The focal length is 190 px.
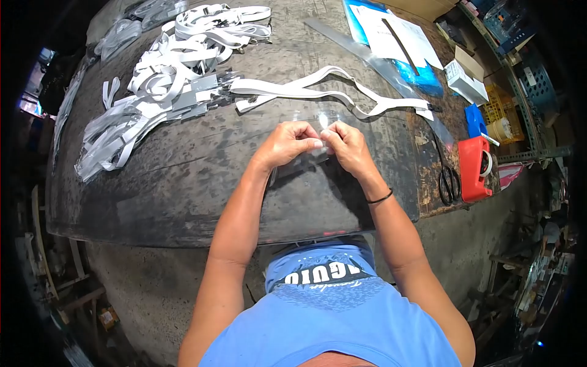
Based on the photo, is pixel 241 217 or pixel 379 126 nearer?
pixel 241 217

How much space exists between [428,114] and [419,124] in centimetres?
6.4

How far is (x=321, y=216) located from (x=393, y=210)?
0.516 feet

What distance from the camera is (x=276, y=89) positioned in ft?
1.369

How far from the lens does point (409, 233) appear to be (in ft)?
0.982

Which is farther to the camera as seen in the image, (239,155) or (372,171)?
(239,155)

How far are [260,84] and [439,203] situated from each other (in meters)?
0.590

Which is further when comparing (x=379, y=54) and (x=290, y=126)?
(x=379, y=54)

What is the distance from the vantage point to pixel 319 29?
445mm

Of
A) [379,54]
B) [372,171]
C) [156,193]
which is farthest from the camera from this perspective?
[379,54]

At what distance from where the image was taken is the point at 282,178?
16.09 inches

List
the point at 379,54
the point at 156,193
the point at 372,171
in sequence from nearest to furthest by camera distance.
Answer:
1. the point at 372,171
2. the point at 156,193
3. the point at 379,54

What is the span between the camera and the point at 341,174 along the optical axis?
424 millimetres

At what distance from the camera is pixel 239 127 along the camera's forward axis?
41.2 centimetres

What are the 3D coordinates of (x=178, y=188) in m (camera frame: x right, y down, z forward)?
(-0.282, 0.004, 0.391)

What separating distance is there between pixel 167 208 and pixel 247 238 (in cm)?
23.5

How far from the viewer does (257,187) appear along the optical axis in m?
0.344

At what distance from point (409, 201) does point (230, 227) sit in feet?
1.396

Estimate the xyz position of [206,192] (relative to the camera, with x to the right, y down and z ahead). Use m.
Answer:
(-0.204, 0.012, 0.395)

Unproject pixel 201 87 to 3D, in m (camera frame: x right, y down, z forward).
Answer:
(-0.238, -0.252, 0.384)

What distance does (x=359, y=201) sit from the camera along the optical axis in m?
0.419

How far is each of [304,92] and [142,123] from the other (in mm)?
428

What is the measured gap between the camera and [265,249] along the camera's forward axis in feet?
1.753
